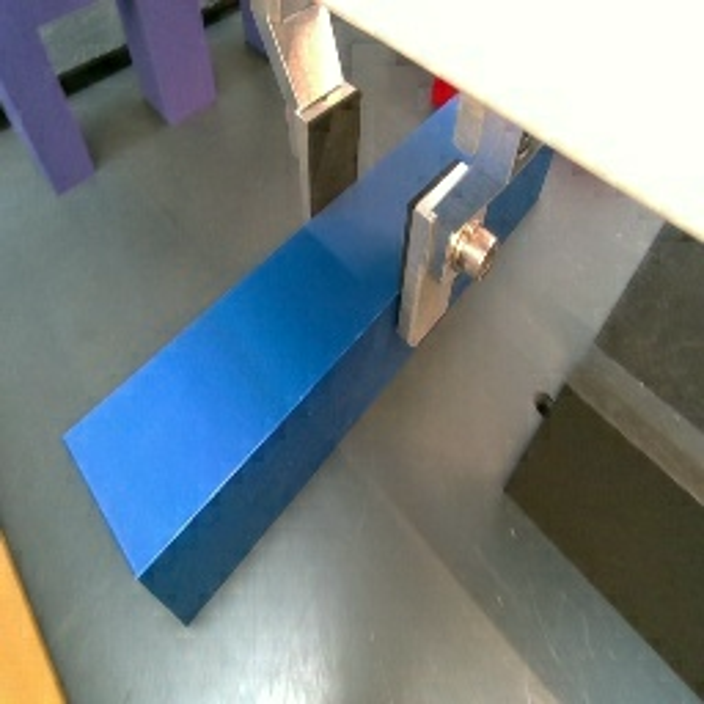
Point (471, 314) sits 174 millimeters from the camera.
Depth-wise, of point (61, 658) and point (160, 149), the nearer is point (61, 658).
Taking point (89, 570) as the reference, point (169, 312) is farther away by 45 millimeters.
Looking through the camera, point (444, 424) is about 152 millimeters away.
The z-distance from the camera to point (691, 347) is 144 millimeters.
